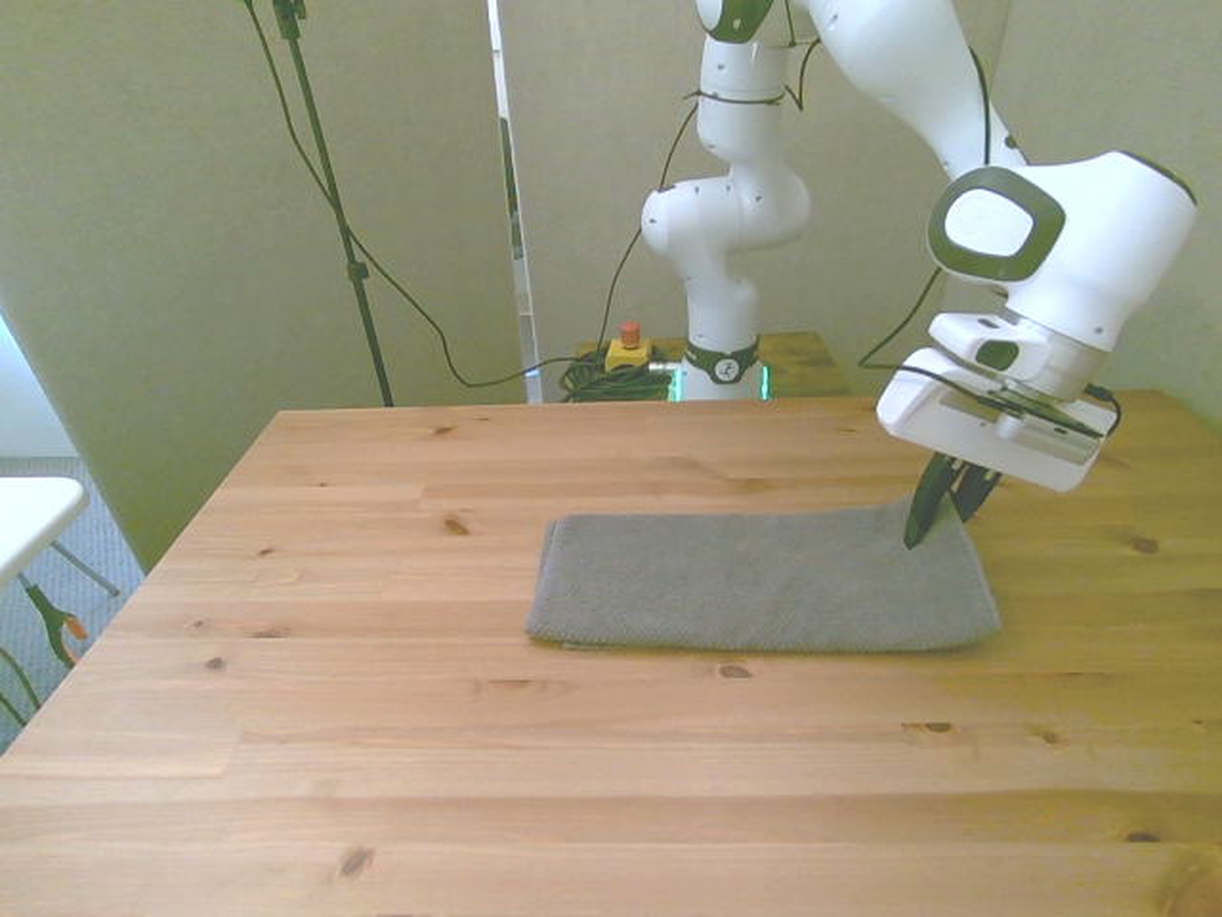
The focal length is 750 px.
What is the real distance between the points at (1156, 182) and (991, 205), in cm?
10.5
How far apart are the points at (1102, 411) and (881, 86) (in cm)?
35.4
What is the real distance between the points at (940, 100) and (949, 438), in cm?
33.1
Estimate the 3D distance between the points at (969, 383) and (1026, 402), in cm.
4.9
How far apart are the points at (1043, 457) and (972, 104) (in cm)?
33.8
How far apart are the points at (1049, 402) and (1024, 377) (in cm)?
4.4
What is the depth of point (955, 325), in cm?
60.3
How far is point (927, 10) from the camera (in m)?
0.652
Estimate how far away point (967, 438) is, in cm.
63.4
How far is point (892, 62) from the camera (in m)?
0.678
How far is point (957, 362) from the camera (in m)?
0.594
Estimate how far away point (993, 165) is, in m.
0.607
